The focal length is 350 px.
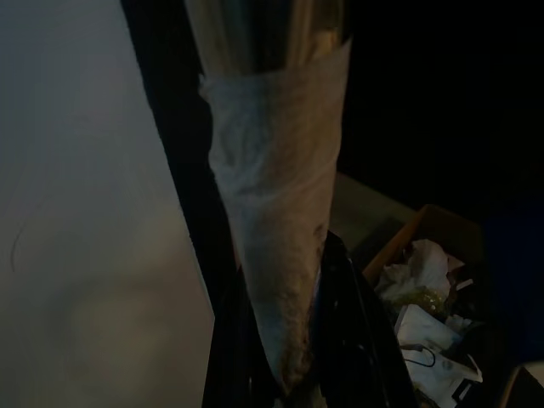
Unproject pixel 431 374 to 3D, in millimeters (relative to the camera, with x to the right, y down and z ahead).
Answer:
(242, 263, 532)

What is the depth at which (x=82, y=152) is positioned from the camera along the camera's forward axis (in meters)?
0.19

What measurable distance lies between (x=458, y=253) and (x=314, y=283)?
2.804ft

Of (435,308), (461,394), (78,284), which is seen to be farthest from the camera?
(435,308)

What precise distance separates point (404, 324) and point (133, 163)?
22.51 inches

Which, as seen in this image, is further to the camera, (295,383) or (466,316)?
(466,316)

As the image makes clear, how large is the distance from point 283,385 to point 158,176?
0.18m

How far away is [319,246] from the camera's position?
61mm

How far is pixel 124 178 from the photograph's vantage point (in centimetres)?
21.6

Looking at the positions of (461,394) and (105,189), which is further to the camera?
(461,394)

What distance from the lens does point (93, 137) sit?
0.626 ft

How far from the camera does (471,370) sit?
1.684ft

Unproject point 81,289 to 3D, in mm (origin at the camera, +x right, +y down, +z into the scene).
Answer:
(-146, 65, 263)

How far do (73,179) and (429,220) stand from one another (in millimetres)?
785

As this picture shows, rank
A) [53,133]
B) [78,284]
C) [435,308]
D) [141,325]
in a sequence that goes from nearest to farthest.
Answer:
[53,133], [78,284], [141,325], [435,308]

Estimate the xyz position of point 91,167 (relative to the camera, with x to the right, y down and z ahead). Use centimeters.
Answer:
(-10.6, -2.1, 20.2)

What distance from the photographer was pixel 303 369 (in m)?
0.07

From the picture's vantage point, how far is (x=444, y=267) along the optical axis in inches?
28.35

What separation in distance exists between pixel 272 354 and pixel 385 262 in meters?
0.75

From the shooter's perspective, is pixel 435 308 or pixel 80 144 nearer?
pixel 80 144

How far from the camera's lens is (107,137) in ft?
0.64

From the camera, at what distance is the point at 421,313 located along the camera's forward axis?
62.9 cm

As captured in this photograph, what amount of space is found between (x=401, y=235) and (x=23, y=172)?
73.0cm
